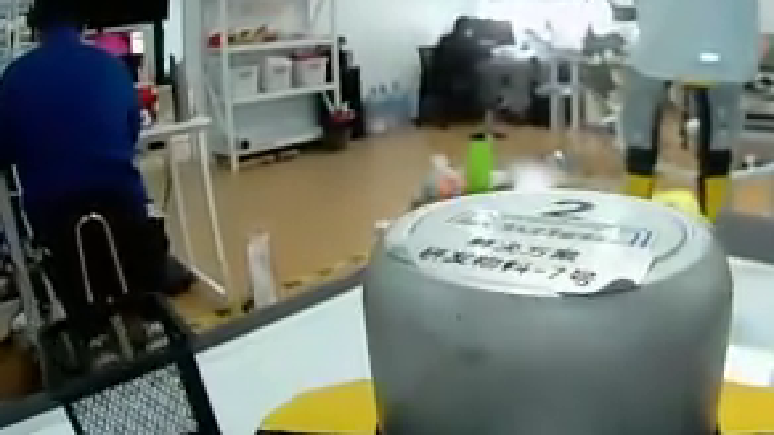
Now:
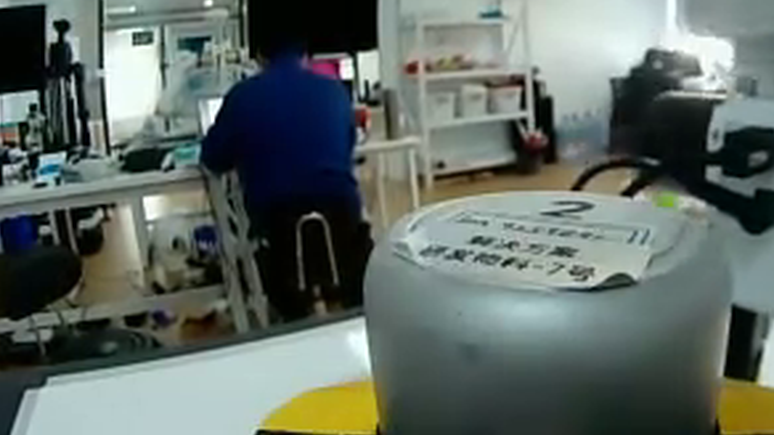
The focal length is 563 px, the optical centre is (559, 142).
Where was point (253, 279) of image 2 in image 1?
[47, 291]
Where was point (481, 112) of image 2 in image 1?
[285, 86]
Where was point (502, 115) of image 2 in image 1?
[307, 88]
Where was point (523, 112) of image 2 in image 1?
[329, 85]
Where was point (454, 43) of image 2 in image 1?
[259, 13]
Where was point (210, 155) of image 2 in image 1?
out of view
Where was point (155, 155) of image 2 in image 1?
out of view
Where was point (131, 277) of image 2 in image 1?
out of view
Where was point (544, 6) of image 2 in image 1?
out of view
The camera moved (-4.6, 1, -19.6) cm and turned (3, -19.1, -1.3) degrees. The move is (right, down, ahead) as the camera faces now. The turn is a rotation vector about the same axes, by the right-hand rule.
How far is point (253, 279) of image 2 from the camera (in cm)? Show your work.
In image 1: (47, 291)
Lens distortion: too large to triangulate
Estimated depth ≈ 186.9 cm
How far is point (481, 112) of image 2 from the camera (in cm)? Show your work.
In image 1: (285, 86)
Lens distortion: too large to triangulate
Estimated depth ≈ 516.4 cm
